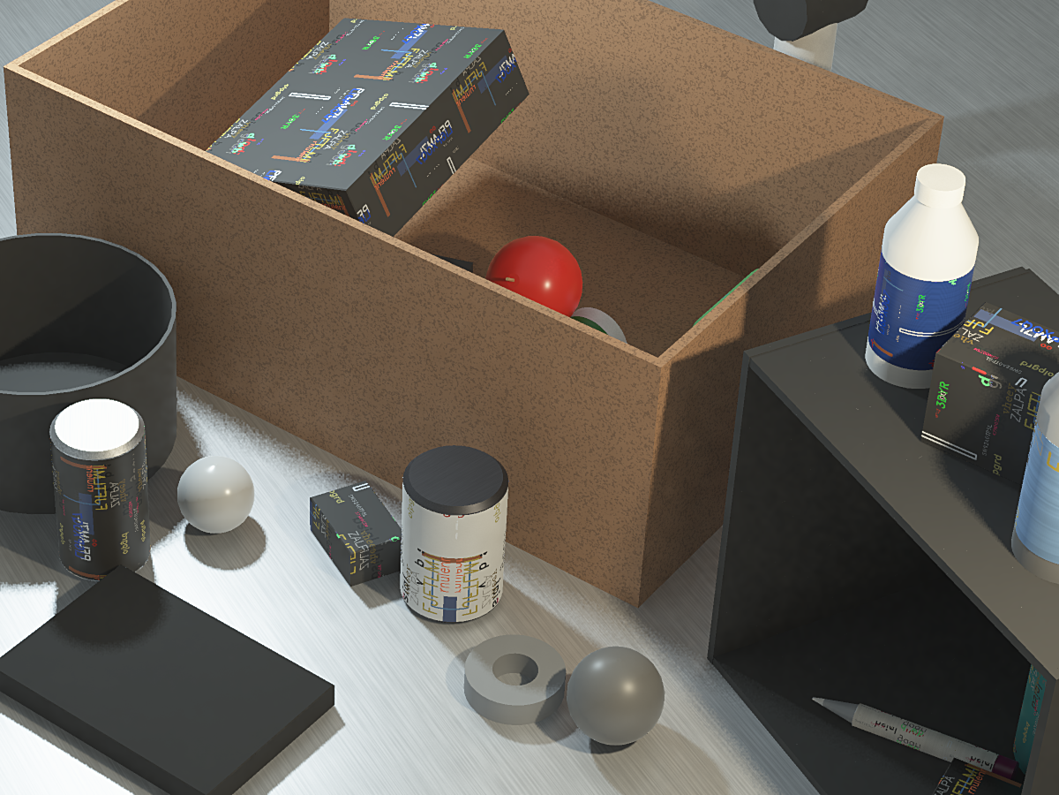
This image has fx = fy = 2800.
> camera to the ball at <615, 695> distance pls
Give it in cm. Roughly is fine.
187
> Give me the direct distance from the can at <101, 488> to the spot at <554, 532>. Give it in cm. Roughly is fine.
33
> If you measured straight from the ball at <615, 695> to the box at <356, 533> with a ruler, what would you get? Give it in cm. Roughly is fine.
26
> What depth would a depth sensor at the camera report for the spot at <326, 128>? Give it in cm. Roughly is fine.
213
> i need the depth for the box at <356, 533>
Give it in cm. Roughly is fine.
202
